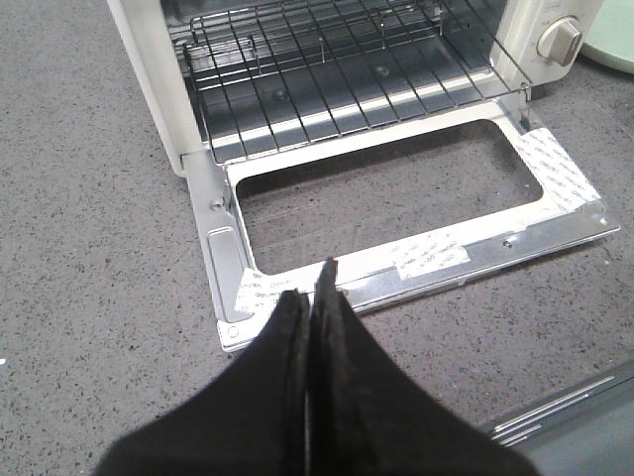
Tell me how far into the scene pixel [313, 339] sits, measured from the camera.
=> 0.115 m
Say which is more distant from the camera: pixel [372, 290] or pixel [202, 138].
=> pixel [202, 138]
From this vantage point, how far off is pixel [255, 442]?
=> 0.058 m
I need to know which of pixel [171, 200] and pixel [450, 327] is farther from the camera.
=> pixel [171, 200]
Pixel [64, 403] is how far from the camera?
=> 0.313 m
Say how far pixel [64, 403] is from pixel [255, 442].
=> 0.312 m
